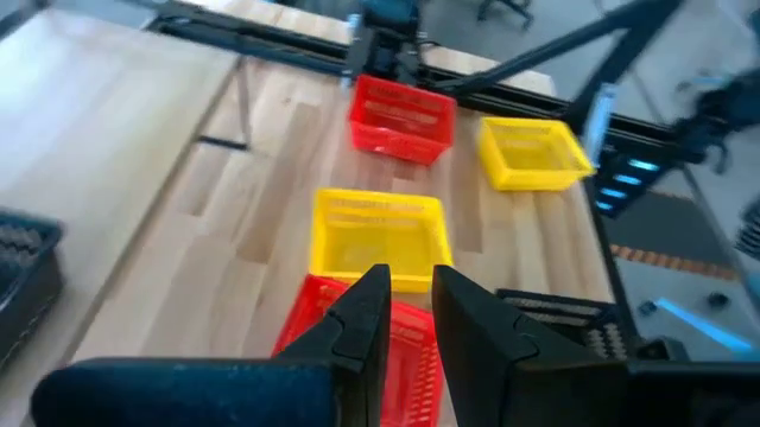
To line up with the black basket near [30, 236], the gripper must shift left.
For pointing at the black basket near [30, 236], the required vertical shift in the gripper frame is down.
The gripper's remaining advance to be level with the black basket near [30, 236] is 3.9 in.
